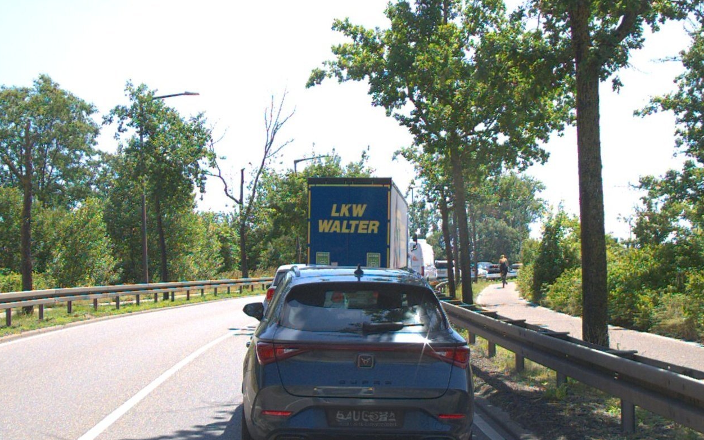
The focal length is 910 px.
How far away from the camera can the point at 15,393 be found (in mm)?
9923

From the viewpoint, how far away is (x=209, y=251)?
56.0m

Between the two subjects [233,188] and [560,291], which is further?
[233,188]

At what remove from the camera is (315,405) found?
579cm

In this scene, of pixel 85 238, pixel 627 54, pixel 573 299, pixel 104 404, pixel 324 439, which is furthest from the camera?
pixel 85 238

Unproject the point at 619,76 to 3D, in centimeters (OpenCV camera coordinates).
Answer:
(302, -154, 1054)

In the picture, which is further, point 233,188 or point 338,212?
point 233,188

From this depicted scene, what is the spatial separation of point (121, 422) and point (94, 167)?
174 ft

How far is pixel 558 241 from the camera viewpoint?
3098 centimetres

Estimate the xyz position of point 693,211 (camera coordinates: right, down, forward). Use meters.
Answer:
(8.18, -0.17, 22.41)

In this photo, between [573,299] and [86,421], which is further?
[573,299]

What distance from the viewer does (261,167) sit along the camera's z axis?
1834 inches

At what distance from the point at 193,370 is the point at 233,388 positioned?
1.79 m

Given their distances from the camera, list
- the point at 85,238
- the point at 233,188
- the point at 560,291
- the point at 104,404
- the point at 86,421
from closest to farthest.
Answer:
the point at 86,421 < the point at 104,404 < the point at 560,291 < the point at 85,238 < the point at 233,188

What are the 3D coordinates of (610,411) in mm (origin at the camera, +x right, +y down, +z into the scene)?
(2396, 1695, 8546)

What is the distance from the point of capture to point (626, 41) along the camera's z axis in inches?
411

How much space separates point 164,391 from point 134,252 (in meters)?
38.2

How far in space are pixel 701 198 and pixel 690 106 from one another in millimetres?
2171

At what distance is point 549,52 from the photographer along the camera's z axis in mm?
11058

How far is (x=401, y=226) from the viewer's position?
33787 mm

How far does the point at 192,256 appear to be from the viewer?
52.8 m

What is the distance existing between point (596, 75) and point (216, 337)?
9.70m

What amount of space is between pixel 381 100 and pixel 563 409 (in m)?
15.2
